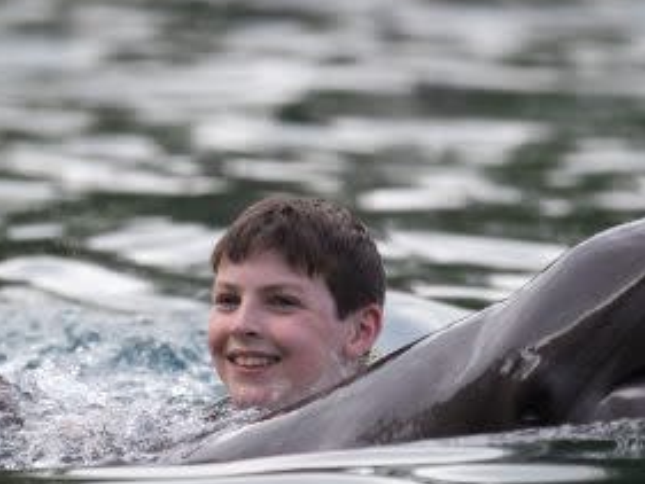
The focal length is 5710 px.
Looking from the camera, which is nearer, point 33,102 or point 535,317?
point 535,317

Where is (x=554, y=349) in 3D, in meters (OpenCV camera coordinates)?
(0.48, 0.22, 11.79)

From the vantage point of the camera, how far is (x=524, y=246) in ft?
67.7

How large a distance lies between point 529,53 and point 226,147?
26.7ft

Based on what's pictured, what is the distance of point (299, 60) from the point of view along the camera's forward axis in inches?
1313

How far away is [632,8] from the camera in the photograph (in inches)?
1563

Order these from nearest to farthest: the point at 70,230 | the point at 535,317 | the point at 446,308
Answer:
1. the point at 535,317
2. the point at 446,308
3. the point at 70,230

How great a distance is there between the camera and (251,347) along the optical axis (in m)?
14.1

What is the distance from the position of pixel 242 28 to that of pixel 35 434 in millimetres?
23052

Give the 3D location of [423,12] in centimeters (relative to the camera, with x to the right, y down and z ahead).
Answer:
(69, -158, 3930)

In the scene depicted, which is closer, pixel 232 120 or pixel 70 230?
pixel 70 230

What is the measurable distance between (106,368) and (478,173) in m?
8.02

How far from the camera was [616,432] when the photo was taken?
38.7ft

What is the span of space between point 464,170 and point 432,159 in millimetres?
809

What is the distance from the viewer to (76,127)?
90.5 feet

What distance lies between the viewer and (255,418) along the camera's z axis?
1312 cm

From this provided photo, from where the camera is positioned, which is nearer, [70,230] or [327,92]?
[70,230]

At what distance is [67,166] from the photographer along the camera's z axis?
987 inches

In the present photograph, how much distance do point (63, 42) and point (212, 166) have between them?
10467 millimetres

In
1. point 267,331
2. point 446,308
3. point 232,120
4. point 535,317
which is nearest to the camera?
point 535,317

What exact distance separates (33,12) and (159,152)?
42.0 ft

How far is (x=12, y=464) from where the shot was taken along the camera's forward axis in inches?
511

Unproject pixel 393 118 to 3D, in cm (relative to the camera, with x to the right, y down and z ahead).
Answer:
(36, -62, 2857)
